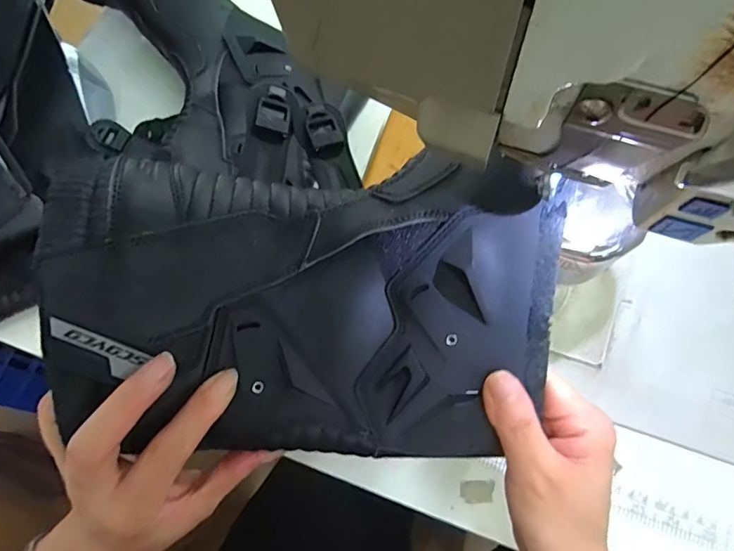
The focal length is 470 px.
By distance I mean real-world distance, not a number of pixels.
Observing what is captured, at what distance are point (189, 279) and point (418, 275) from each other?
115 millimetres

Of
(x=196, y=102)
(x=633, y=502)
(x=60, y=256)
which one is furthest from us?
(x=196, y=102)

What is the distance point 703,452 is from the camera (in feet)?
1.206

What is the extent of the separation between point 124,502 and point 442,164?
233 millimetres

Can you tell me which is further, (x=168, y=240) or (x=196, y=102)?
(x=196, y=102)

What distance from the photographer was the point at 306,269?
9.90 inches

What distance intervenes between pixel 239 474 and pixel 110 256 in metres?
0.135

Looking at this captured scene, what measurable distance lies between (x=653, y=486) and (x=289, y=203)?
345 mm

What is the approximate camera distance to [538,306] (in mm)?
242

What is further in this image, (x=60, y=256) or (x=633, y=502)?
(x=633, y=502)

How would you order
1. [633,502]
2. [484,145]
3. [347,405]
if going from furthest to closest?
[633,502]
[347,405]
[484,145]

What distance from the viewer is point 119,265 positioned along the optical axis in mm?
219

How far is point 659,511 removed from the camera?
358 mm

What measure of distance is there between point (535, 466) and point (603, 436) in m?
0.038

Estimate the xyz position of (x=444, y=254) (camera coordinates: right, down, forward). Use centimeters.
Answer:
(4.1, -1.1, 25.1)

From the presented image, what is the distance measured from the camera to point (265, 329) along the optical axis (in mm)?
243

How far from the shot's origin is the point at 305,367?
0.247m

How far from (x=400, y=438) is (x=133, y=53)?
554mm

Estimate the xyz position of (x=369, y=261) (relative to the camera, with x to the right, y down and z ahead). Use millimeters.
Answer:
(1, -7, 256)

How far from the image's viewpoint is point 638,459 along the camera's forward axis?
370 mm

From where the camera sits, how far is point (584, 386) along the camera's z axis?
0.392 metres

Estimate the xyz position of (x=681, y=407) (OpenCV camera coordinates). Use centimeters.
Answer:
(25.0, 10.5, 37.8)

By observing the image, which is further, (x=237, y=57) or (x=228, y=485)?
(x=237, y=57)
